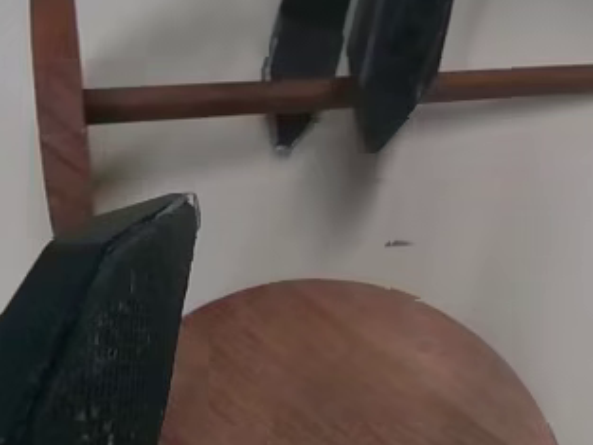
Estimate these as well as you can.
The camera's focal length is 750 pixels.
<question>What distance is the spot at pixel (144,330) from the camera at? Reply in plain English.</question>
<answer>The camera sees the spot at pixel (144,330) at a depth of 8.5 cm.</answer>
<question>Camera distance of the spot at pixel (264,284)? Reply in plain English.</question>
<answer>The distance from the camera to the spot at pixel (264,284) is 25.1 cm.</answer>
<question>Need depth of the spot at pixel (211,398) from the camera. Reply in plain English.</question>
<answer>The z-distance from the camera to the spot at pixel (211,398) is 23.2 cm.</answer>
